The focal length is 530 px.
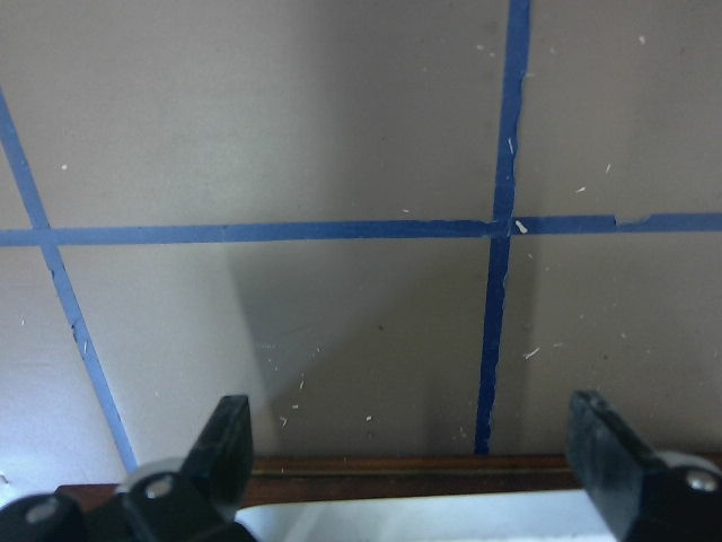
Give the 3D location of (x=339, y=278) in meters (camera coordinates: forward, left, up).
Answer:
(0.278, 0.016, -0.005)

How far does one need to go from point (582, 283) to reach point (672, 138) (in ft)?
0.26

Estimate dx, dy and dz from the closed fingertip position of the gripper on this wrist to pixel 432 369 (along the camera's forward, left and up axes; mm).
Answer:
(145, -25, -19)

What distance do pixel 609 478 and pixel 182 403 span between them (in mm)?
275

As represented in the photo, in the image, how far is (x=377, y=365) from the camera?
305mm

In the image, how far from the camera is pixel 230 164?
0.25m

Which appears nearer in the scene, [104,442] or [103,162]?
[103,162]

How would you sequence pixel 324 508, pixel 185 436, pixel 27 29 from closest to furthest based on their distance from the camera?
pixel 324 508 → pixel 27 29 → pixel 185 436

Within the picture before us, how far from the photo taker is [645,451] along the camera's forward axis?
108 mm

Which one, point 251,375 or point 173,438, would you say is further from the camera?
point 173,438

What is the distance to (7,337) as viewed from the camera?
1.023ft

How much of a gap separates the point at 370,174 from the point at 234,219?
0.240 ft

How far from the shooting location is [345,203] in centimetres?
25.8

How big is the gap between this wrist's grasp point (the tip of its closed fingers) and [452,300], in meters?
0.13

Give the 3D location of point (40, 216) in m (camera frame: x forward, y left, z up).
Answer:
(0.271, 0.170, 0.028)

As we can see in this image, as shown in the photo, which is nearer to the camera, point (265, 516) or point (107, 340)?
point (265, 516)

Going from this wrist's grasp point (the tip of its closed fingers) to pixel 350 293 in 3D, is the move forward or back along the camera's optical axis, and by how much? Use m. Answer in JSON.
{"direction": "forward", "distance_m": 0.123}

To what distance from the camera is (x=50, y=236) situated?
27.6 cm

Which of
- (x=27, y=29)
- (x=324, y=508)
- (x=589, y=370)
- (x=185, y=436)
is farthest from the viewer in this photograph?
(x=185, y=436)

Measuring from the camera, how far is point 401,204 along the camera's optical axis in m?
0.26

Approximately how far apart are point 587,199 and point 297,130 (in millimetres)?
140

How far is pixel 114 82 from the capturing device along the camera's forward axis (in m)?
0.24

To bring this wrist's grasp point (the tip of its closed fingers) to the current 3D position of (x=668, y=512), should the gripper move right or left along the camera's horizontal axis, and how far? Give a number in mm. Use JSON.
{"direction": "right", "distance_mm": 37}

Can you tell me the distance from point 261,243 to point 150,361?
0.359 feet

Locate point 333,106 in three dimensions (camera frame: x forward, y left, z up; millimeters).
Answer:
(236, 16, 73)

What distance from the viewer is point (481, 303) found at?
28.1 centimetres

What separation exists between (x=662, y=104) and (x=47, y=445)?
41.4 cm
